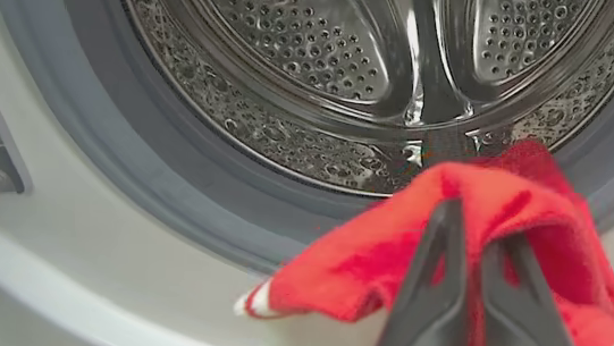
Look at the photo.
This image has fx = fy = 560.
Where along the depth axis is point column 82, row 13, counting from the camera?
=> ~24.4 cm.
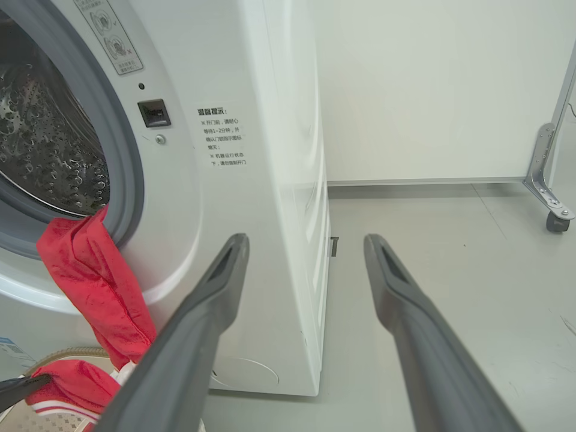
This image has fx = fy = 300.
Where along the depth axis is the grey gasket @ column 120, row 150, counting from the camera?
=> ~22.5 cm.
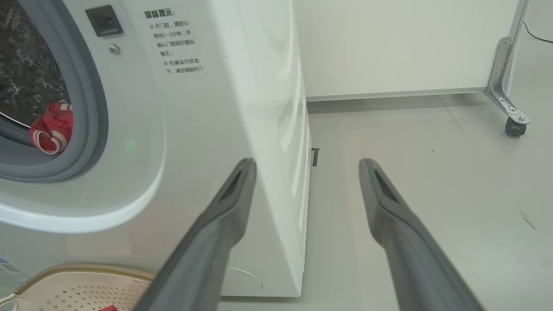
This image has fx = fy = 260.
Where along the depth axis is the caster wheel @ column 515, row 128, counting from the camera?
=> ~57.7 cm.
